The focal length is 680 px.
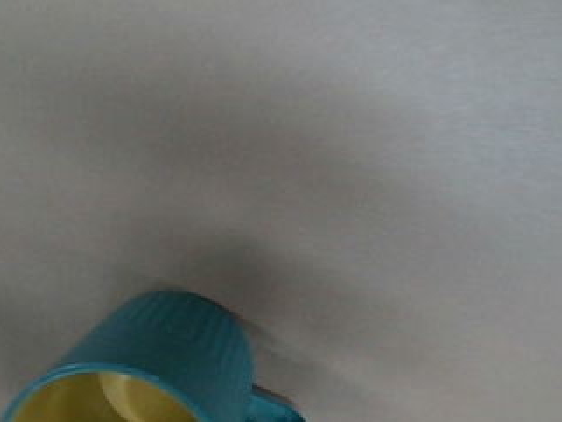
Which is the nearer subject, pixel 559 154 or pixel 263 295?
pixel 559 154

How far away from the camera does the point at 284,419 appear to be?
0.990ft

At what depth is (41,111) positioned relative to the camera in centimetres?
29.5

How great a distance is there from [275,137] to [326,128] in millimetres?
21

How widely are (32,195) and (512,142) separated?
0.207 metres

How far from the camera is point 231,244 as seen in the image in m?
0.298

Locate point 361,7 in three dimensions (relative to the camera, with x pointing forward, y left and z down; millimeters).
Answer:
(277, -32, -80)

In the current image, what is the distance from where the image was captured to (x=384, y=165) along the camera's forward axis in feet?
0.938

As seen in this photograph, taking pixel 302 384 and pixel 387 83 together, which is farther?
pixel 302 384

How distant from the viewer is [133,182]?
11.69 inches

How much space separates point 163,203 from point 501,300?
15.2 cm

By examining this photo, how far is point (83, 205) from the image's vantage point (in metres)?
0.301

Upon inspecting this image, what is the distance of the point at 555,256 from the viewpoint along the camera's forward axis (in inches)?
11.22

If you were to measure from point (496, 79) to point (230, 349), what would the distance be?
0.152 meters

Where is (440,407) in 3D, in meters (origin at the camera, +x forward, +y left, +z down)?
(0.301, -0.072, 0.089)

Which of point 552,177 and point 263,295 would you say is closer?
point 552,177

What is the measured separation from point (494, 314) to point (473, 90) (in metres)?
0.095

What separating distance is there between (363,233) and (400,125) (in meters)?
0.048

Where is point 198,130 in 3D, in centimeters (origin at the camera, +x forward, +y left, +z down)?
(29.1, 3.5, -3.3)

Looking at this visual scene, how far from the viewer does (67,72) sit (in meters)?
0.292

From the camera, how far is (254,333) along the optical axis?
30.4 cm
